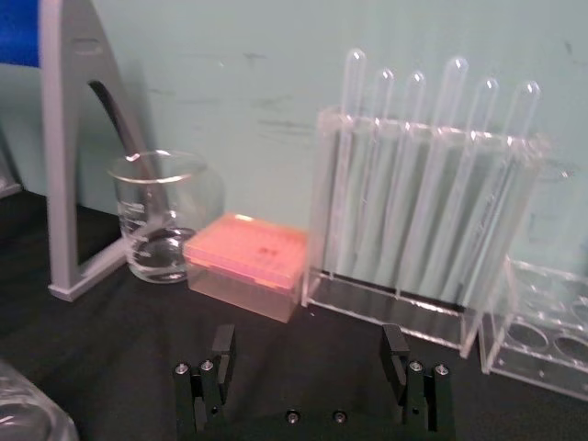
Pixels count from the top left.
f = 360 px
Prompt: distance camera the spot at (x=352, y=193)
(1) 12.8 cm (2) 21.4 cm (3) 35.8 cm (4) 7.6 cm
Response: 3

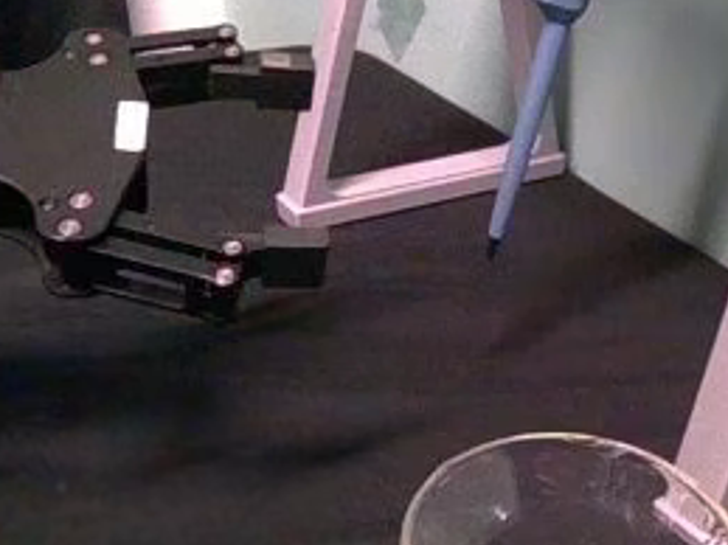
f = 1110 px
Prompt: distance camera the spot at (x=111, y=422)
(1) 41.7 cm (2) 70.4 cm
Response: 1

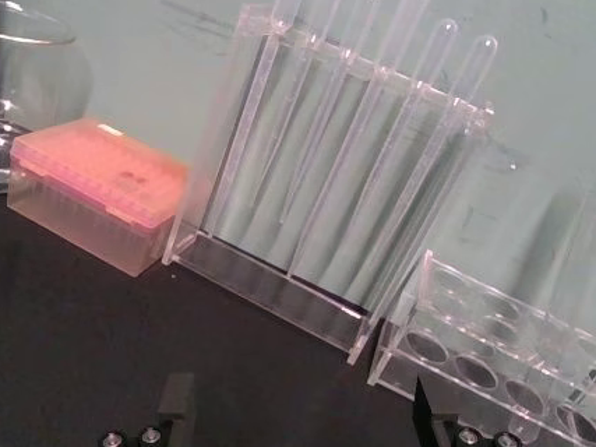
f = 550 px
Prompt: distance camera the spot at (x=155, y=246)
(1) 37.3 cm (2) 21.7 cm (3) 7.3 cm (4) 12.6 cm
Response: 1

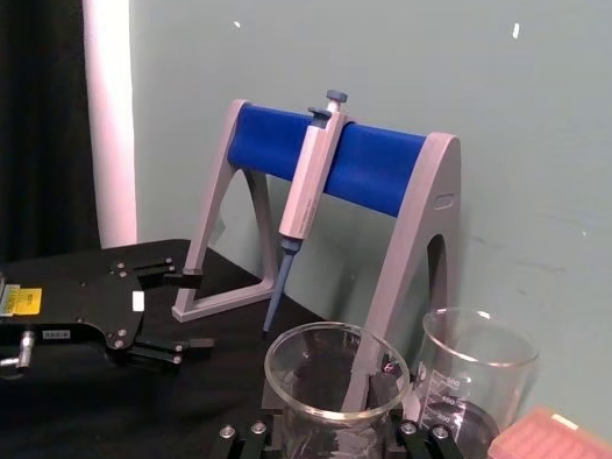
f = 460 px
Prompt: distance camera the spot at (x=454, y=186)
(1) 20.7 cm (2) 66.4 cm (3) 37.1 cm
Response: 3

